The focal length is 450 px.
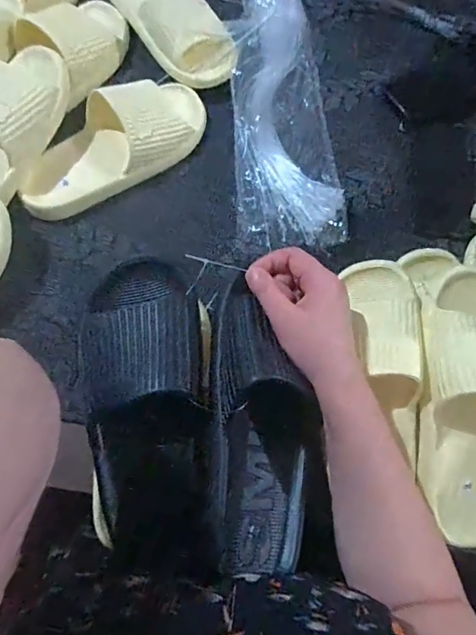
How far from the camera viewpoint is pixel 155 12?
57.2 cm

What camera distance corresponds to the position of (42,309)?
51.1 centimetres

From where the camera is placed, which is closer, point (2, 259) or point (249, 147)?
point (2, 259)

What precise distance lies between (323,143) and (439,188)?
16.1 cm

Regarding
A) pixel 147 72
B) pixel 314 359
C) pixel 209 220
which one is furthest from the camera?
pixel 147 72

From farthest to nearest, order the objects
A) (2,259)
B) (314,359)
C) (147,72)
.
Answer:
(147,72), (2,259), (314,359)

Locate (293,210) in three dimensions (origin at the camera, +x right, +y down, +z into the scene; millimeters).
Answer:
(67, -129, 541)

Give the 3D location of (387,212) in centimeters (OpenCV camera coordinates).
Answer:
(18.8, -13.1, 55.6)

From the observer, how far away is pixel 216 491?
370 mm

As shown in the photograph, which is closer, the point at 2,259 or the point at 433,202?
the point at 2,259

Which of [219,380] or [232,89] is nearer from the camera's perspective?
[219,380]

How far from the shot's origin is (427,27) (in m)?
0.637

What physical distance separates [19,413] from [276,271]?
0.752ft

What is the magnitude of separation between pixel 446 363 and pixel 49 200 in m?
0.467

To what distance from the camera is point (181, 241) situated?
54.4 cm

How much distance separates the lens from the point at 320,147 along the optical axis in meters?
0.580

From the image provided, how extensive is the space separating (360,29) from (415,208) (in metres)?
0.291

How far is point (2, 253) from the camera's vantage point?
49.0 centimetres

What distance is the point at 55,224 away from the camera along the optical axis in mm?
549

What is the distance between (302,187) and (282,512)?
36.5 centimetres

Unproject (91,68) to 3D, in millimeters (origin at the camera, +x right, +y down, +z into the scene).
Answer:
(-188, -322, 591)

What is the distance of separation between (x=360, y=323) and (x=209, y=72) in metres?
0.407

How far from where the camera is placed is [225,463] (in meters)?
0.371
